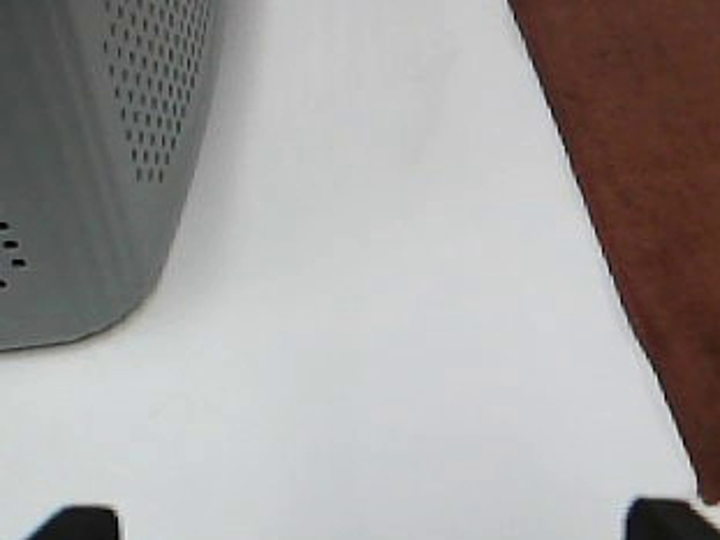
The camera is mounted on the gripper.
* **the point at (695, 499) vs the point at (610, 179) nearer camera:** the point at (695, 499)
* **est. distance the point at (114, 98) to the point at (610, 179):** 0.224m
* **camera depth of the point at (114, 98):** 0.415m
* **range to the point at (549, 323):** 0.460m
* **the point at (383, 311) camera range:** 0.470m
